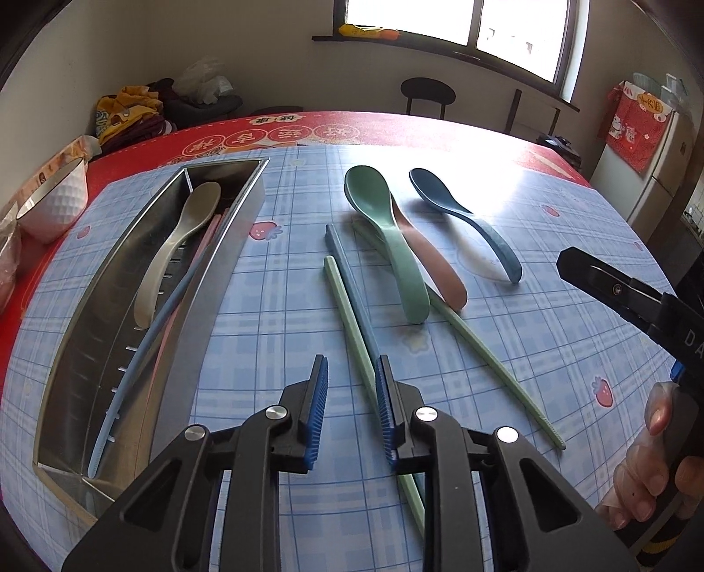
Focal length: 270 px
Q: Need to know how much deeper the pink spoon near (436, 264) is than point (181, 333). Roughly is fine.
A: 0.07 m
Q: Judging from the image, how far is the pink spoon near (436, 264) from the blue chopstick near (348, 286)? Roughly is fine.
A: 0.06 m
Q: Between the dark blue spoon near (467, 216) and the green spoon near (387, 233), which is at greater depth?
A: The dark blue spoon
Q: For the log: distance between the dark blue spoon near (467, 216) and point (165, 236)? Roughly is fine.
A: 0.26 m
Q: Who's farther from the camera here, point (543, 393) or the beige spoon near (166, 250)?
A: The beige spoon near (166, 250)
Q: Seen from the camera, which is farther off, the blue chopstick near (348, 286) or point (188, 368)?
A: The blue chopstick near (348, 286)
